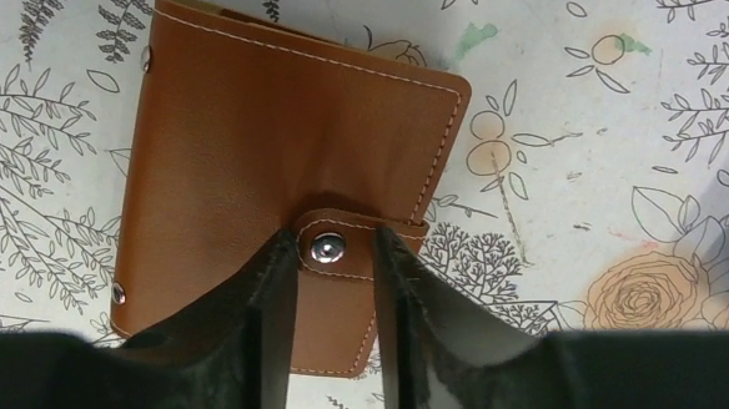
Is the card holder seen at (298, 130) inside 0.085 meters of the manipulator's finger tips? Write 1 for yes and 0 for no. 1
